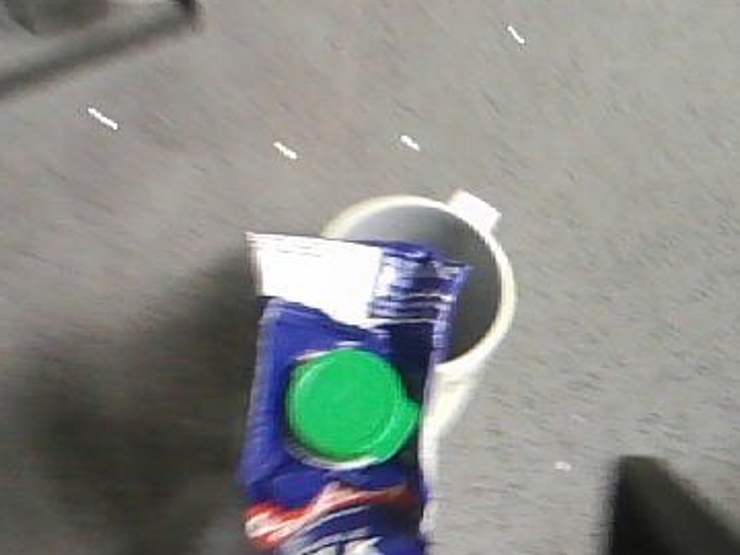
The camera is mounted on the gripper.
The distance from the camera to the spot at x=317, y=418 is 28.7 cm.
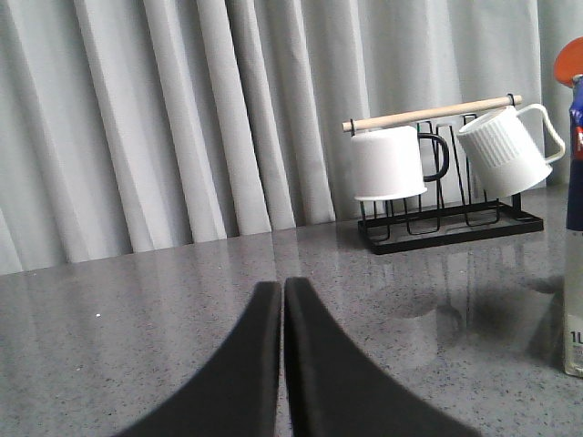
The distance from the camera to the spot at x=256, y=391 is 6.9 cm.
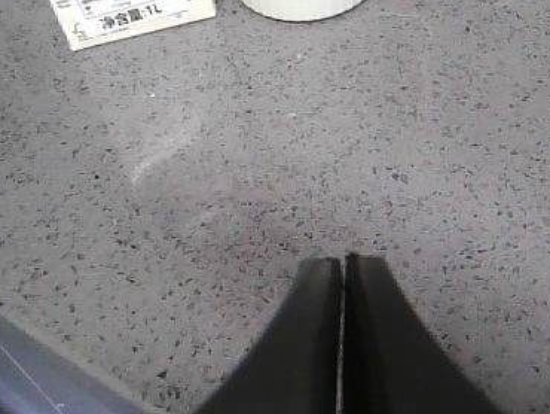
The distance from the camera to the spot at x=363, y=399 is 8.5 cm.
